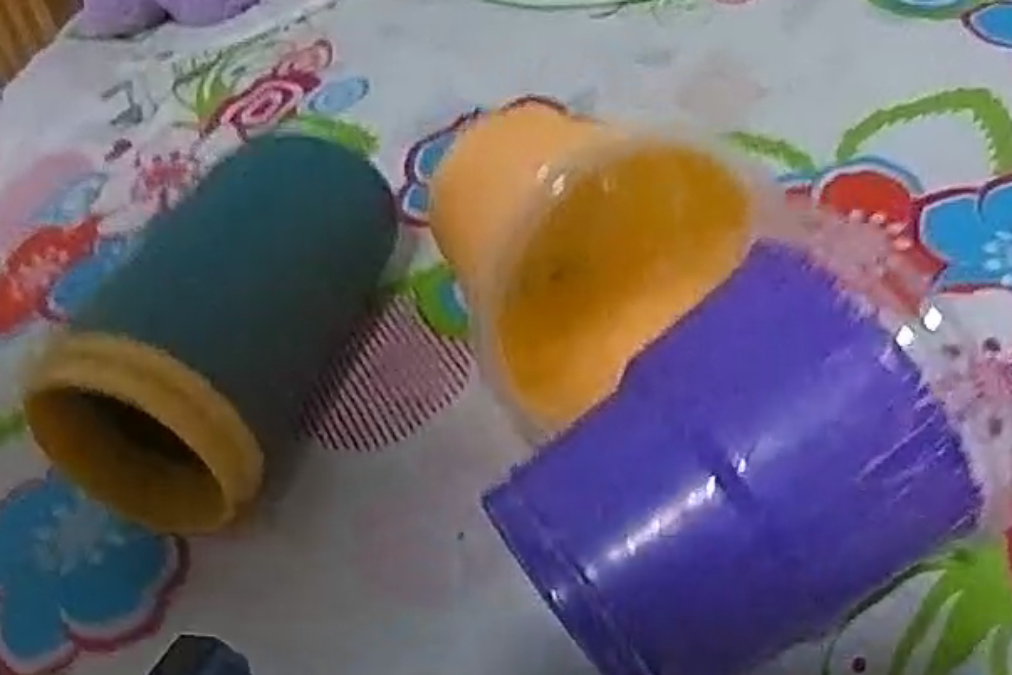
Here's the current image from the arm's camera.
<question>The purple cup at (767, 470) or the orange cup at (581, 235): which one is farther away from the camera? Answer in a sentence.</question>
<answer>The farther one is the orange cup.</answer>
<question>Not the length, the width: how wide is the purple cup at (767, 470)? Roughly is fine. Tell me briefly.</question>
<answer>About 3 in.</answer>
